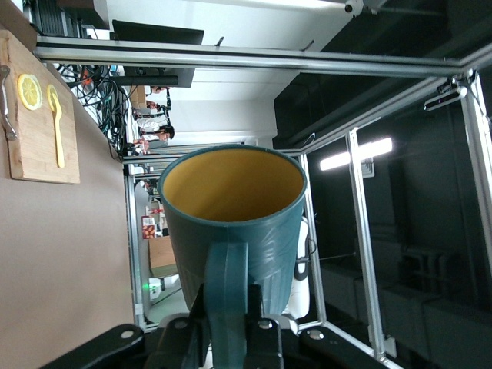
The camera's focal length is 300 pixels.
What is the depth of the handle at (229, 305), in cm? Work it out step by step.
Real size ≈ 1.6 cm
Edge pixels: (205, 305), (246, 306)
Apparent size = √((246 − 205)² + (306 − 305)²) = 41 px
Depth = focal length × real size / apparent size = 300 × 1.6 / 41 = 11.7 cm
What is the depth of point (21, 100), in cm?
48.7
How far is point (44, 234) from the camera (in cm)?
57.7
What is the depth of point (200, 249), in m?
0.134
